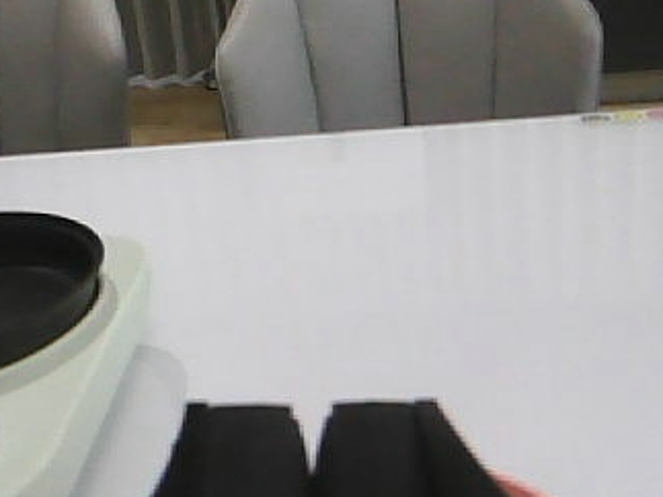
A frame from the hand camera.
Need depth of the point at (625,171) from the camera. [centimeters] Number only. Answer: 76.2
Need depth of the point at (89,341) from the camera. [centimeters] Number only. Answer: 46.9
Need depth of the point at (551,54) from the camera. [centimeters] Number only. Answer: 118.5
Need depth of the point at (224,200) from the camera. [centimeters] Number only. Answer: 76.1
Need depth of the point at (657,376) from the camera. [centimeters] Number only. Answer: 51.4
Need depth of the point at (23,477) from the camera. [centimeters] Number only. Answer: 37.5
